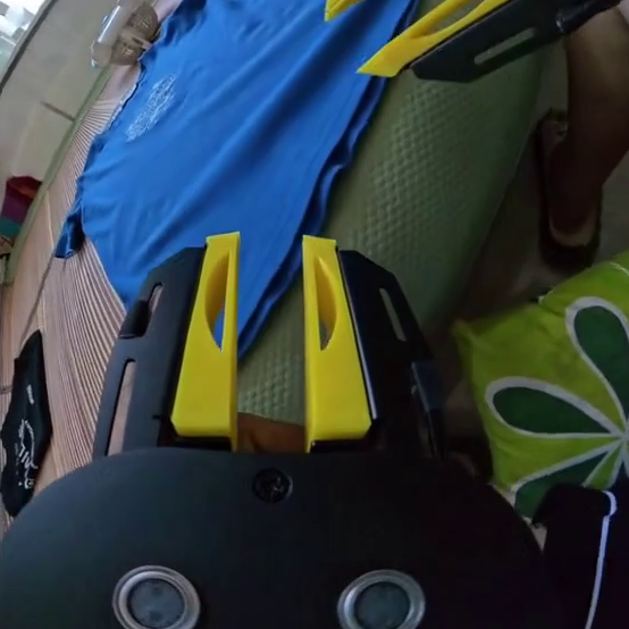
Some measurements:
Query: How far back from the lens is point 413,123?
Options: 17.3cm | 9.9cm | 30.0cm | 52.2cm
Result: 30.0cm
Query: Which has the lower depth value, point 464,116 or point 102,120?
Options: point 464,116 | point 102,120
Result: point 464,116
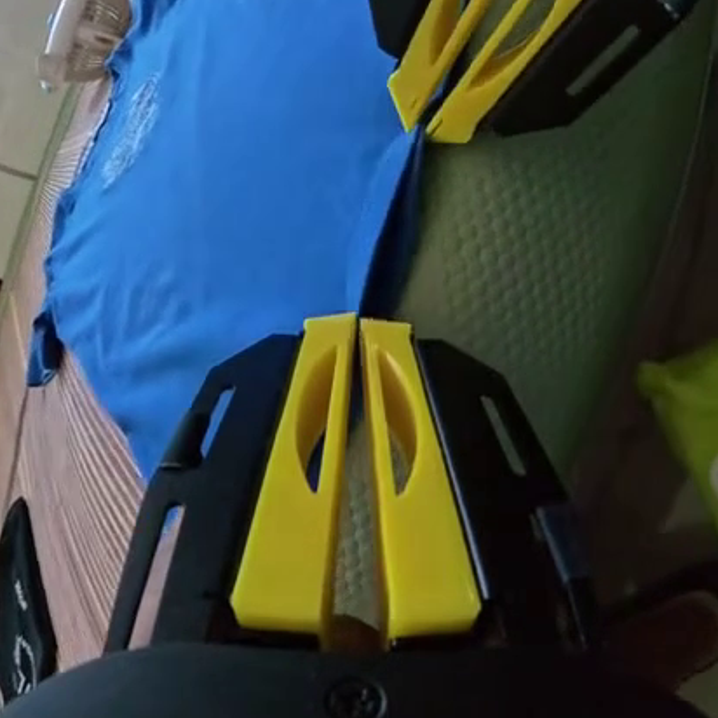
Query: How far back from the lens is point 190,331?
Options: 44.3cm | 93.7cm
Result: 44.3cm
Query: Which has the lower depth value, point 333,56 or point 65,30?
Options: point 65,30 | point 333,56
Result: point 333,56
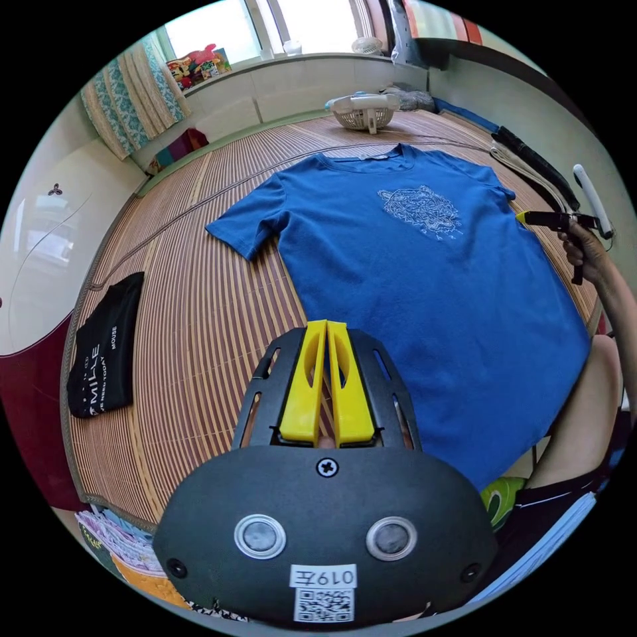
Query: How far back from the lens is point 363,236?
Options: 18.0cm | 4.3cm | 8.7cm | 36.9cm
Result: 36.9cm
Query: Which has the lower depth value, point 416,234 or point 413,363?
Options: point 413,363 | point 416,234
Result: point 413,363
